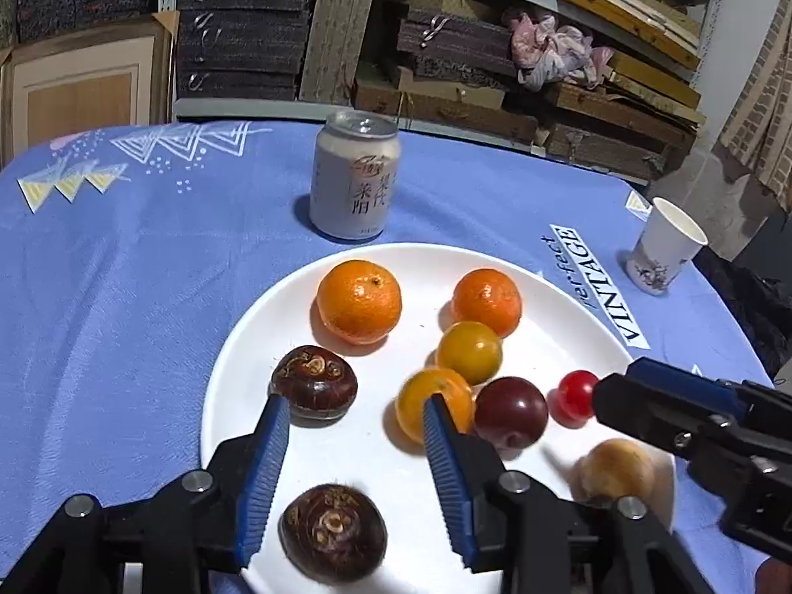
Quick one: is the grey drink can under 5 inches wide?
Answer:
Yes.
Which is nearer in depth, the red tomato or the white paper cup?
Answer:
the red tomato
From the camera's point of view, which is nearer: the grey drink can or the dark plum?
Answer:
It's the dark plum.
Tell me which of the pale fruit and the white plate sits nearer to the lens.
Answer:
It looks like the pale fruit is nearer.
